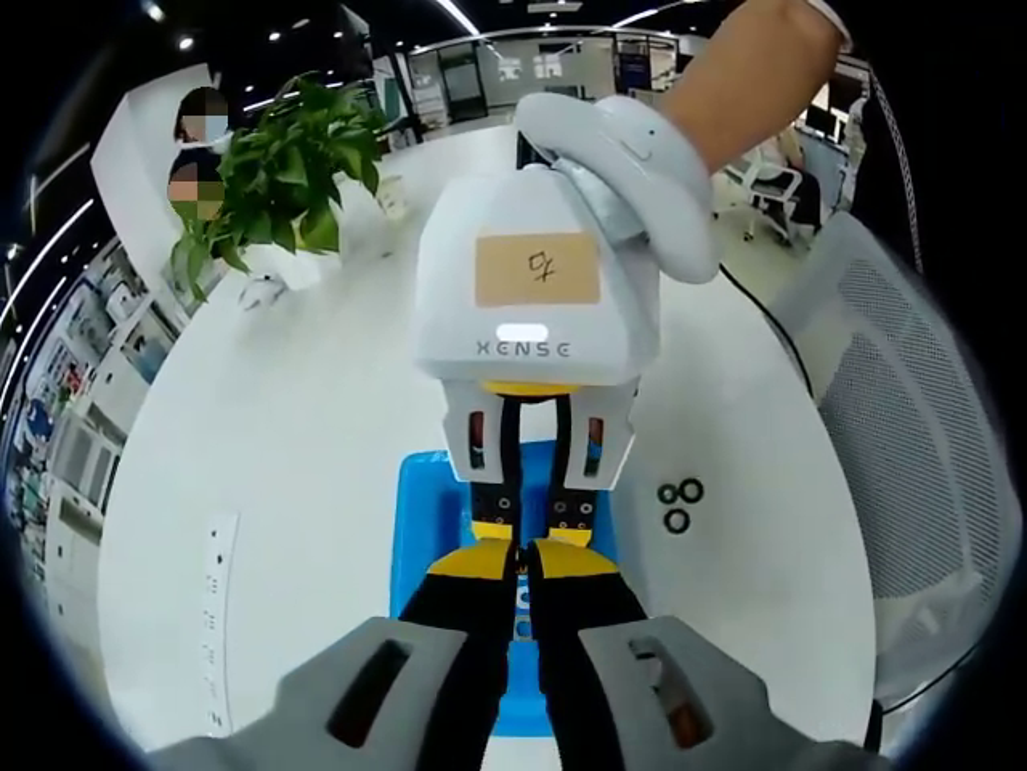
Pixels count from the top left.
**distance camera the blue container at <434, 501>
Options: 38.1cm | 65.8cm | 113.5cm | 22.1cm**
22.1cm

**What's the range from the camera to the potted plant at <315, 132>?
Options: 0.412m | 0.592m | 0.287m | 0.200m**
0.287m

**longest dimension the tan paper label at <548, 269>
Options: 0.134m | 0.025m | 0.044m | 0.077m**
0.025m

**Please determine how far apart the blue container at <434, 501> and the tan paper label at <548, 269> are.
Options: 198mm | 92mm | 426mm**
198mm

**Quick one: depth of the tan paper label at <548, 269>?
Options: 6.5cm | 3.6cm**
6.5cm

